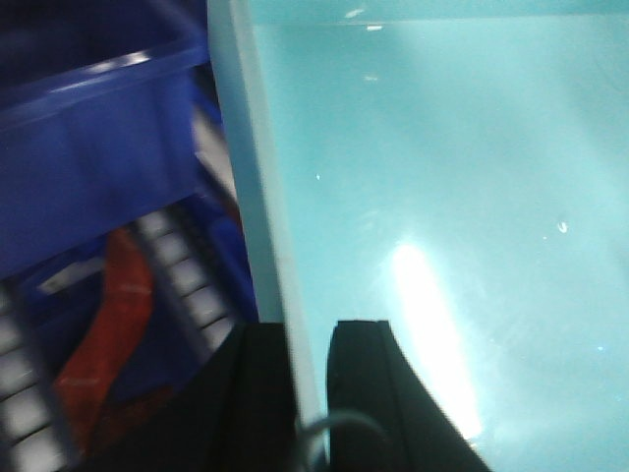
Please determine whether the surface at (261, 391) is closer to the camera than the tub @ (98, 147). Yes
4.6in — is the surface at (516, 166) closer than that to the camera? No
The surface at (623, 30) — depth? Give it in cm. 28cm
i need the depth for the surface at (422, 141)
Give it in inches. 9in
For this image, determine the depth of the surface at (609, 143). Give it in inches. 10in
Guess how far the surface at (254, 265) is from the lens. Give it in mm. 161mm
